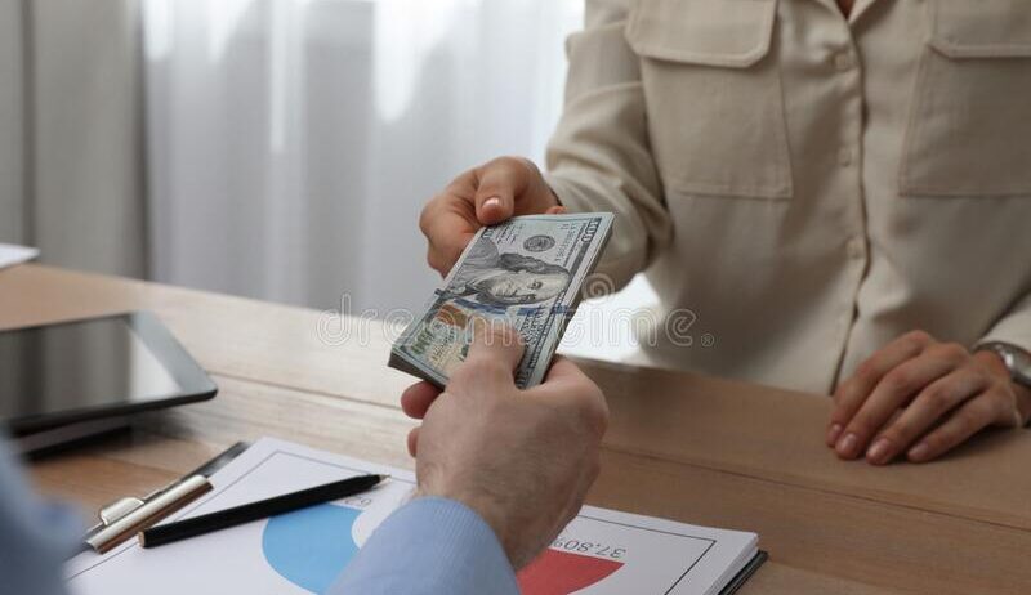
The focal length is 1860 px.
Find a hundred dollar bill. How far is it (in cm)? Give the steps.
Pixel: (508, 292)
Edges: (402, 370), (611, 215)
Size in the image = √((611 − 402)² + (370 − 215)²) = 260 px
True size ≈ 13.8 cm
Distance from the camera = focal length × true size ÷ size in the image = 1860 × 13.8 ÷ 260 = 98.7 cm
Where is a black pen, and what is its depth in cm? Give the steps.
Pixel: (255, 511)
Edges: (139, 540), (384, 478)
Size in the image = √((384 − 139)² + (540 − 478)²) = 253 px
True size ≈ 12.8 cm
Distance from the camera = focal length × true size ÷ size in the image = 1860 × 12.8 ÷ 253 = 94.1 cm
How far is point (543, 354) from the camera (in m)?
0.915
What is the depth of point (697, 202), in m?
1.338
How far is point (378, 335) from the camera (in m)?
1.241
